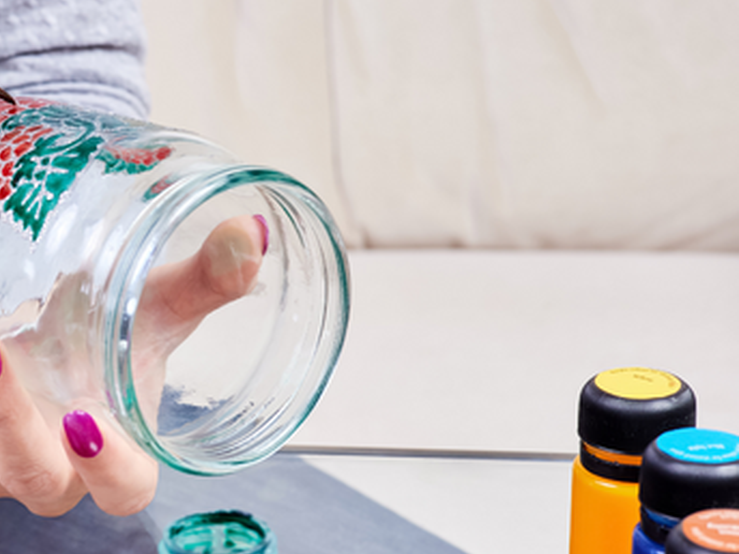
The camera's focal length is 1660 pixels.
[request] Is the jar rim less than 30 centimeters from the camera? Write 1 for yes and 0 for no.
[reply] 0
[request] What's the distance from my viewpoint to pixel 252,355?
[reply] Roughly 50.9 centimeters from the viewpoint.
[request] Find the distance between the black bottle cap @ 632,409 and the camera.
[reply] It's roughly 48.7 centimeters from the lens.
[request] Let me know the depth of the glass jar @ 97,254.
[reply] 44.5 centimeters or so.
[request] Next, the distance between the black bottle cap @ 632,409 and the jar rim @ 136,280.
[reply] About 15.8 centimeters apart.
